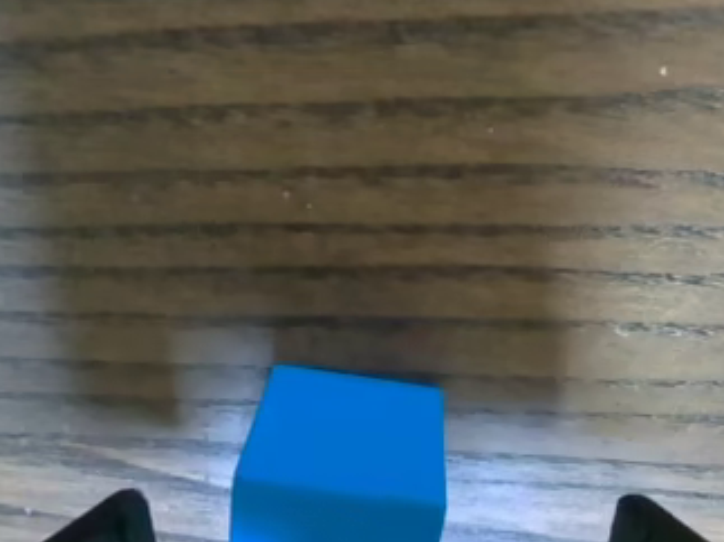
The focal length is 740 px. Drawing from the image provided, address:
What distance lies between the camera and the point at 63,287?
4.26 inches

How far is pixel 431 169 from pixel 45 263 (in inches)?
2.24

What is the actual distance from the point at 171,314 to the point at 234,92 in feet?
0.111

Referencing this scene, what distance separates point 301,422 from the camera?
0.319 feet

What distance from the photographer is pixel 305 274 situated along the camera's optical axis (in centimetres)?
10.5

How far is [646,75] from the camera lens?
92 mm

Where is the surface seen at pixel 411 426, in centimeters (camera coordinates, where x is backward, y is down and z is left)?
(-9.9, 2.1, -0.7)

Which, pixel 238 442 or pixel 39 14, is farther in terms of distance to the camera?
pixel 238 442

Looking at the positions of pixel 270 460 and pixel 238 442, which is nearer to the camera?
pixel 270 460

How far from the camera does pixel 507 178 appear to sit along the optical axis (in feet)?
0.322

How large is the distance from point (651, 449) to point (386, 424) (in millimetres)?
44

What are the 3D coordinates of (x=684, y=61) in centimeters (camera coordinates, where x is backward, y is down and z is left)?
(-9.1, -2.6, -4.0)

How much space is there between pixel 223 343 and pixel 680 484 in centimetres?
7.5

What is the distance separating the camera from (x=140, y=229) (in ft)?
0.342

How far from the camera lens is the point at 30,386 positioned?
11.4cm

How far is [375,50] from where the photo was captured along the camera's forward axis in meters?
0.094

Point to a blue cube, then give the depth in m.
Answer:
(337, 505), 0.087 m
